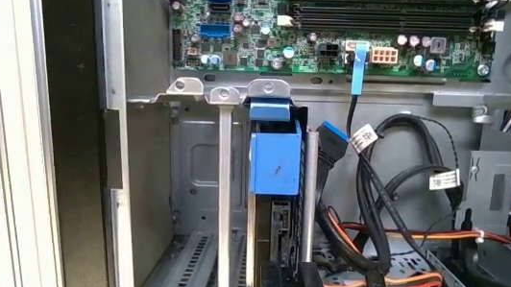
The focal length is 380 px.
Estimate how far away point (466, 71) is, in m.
0.288
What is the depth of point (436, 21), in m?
0.275
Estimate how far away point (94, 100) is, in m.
0.142
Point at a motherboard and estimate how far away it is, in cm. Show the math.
Position in the image: (262, 3)
Edge pixels: (169, 1), (496, 9)
Size in pixels = sqrt((496 - 169)^2 + (9 - 1)^2) = 327 px
Actual size ≈ 23.5 cm
Distance from the camera = focal length * actual size / size in pixels = 380 * 23.5 / 327 = 27.3 cm
